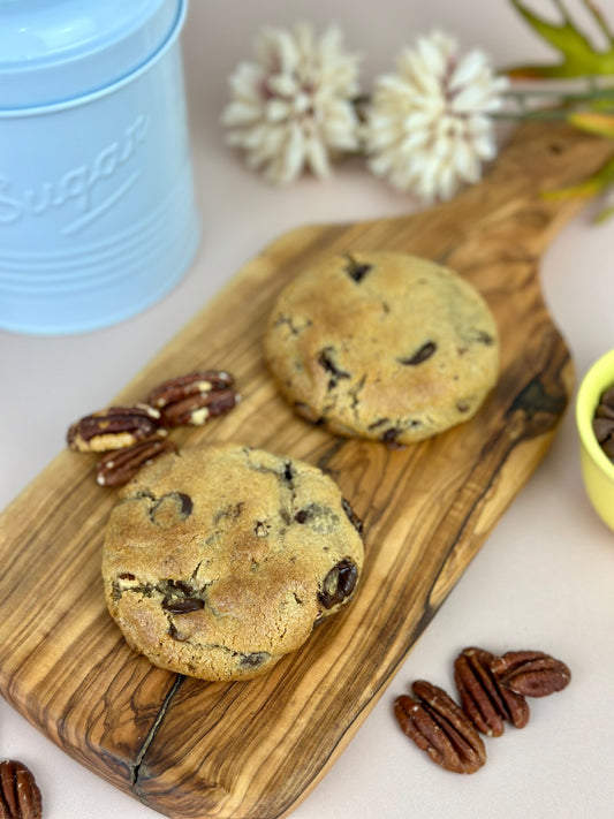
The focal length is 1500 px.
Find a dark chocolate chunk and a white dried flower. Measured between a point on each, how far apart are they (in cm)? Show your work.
Dark chocolate chunk: at (339, 583), depth ≈ 45.5 cm
White dried flower: at (433, 119), depth ≈ 58.6 cm
Offset in the image plane ≈ 17.1 cm
Depth offset = 58.6 - 45.5 = 13.1 cm
Total distance = √(offset in the image plane² + depth offset²) = √(17.1² + 13.1²) = 21.5 cm
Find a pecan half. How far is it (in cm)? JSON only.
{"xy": [440, 728], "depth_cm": 46.0}
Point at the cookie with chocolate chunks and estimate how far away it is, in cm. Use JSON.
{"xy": [227, 559], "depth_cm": 45.2}
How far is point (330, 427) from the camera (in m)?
0.511
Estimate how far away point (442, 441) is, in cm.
51.4
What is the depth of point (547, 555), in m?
0.504
